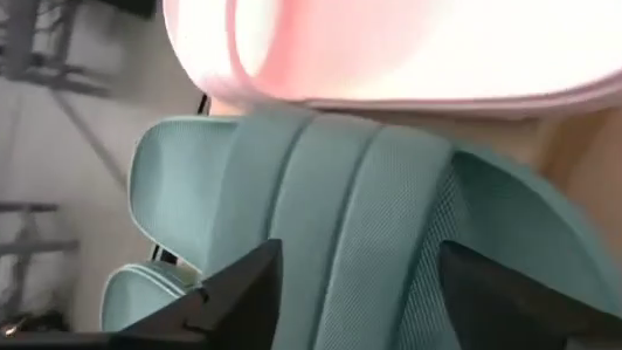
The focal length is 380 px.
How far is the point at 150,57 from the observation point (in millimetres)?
2283

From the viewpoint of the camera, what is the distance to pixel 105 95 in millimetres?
2664

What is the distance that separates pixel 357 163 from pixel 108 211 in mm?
2781

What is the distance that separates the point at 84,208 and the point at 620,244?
124.69 inches

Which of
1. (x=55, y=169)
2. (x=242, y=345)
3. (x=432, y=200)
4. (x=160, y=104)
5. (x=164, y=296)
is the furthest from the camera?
(x=55, y=169)

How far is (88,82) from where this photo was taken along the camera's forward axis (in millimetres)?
2690

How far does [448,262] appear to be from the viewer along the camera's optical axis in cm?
9.5

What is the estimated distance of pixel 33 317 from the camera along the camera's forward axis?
9.070ft

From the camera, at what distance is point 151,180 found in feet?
0.72

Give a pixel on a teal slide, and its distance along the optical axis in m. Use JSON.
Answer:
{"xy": [417, 233], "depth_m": 0.104}

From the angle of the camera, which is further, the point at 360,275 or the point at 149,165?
the point at 149,165

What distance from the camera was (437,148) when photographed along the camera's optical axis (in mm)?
105

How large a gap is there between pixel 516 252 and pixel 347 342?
0.06m

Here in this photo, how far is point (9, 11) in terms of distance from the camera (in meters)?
2.13

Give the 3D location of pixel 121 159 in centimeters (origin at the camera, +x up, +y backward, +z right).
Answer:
(9.5, -245.6, -120.7)

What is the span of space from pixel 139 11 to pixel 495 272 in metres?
2.55

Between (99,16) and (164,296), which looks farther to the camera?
(99,16)

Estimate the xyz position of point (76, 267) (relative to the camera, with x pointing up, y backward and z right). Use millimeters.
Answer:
(-681, -2811, -1722)
